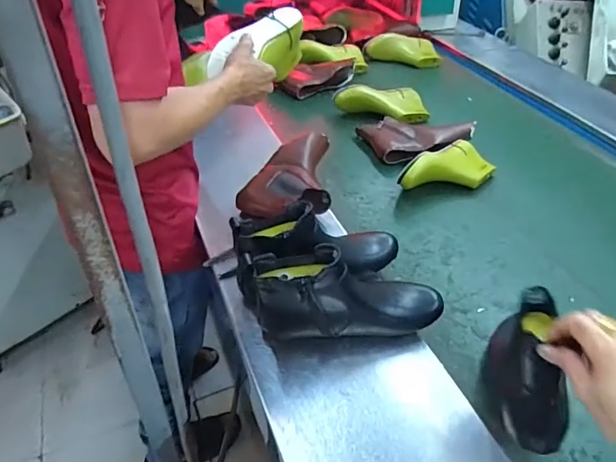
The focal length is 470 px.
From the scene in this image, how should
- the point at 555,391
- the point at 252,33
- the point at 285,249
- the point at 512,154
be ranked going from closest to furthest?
the point at 555,391
the point at 285,249
the point at 252,33
the point at 512,154

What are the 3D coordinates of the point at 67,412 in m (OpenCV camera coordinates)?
(-0.682, 0.516, 1.407)

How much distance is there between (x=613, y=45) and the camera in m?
1.59

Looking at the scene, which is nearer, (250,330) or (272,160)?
(250,330)

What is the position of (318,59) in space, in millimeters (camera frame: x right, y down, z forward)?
(33, -531, 1473)

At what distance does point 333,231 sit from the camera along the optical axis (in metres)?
0.83

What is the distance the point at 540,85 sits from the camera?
151.5 cm

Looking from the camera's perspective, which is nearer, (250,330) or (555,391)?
(555,391)

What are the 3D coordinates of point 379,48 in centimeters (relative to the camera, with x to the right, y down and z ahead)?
(22.9, -57.7, 149.0)

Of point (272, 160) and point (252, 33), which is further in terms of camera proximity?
point (272, 160)

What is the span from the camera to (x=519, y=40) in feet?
6.43

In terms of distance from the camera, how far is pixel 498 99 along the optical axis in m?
1.32

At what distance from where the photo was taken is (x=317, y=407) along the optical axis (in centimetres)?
57.6

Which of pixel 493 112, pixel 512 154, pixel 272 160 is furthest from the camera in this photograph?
pixel 493 112

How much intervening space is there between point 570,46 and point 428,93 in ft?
2.49

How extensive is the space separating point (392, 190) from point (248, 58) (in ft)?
1.29

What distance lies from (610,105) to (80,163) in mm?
1549

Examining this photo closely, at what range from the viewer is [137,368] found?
0.57m

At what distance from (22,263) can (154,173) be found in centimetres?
88.0

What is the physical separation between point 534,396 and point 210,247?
0.55 metres

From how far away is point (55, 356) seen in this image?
60.67 inches

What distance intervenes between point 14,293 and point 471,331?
4.268 feet

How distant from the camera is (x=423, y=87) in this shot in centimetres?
141.4
